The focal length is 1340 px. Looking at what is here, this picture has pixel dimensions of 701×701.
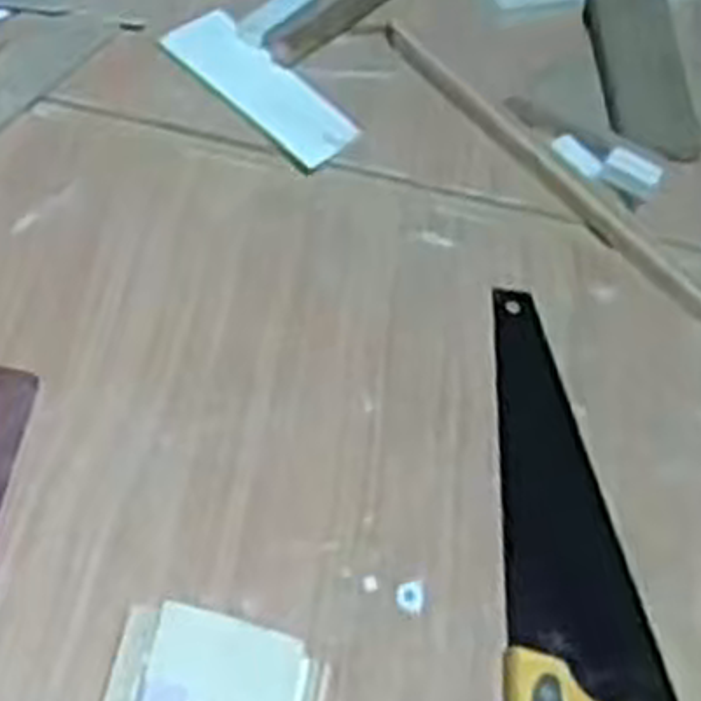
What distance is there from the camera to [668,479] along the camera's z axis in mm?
885

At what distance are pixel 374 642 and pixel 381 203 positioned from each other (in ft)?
1.08

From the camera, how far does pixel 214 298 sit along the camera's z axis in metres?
0.89

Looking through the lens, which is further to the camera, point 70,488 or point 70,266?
point 70,266

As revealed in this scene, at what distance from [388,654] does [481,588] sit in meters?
0.07

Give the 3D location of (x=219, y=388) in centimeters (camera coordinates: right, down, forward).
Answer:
(-8.3, 2.4, 85.1)

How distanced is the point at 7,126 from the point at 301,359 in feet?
0.90

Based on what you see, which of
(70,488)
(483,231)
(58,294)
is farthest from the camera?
(483,231)

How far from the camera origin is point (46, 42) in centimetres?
98.1

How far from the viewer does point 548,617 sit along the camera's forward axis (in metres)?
0.80

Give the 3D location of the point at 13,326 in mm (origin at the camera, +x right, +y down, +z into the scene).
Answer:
(-217, -15, 846)

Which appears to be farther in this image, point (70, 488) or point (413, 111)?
point (413, 111)

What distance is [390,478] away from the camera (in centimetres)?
84.2

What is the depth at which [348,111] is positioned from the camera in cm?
100.2

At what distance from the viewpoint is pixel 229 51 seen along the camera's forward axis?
1020 millimetres

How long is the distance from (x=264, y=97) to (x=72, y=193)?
0.17 m

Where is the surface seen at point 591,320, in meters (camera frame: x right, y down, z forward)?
(0.161, -0.021, 0.935)

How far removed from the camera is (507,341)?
0.92 metres

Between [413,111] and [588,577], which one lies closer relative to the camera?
[588,577]

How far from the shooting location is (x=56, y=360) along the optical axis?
0.83 meters

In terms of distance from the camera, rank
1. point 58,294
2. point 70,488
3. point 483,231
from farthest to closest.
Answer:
point 483,231
point 58,294
point 70,488

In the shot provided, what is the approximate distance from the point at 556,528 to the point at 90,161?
1.309ft

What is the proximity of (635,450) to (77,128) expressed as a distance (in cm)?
43.8
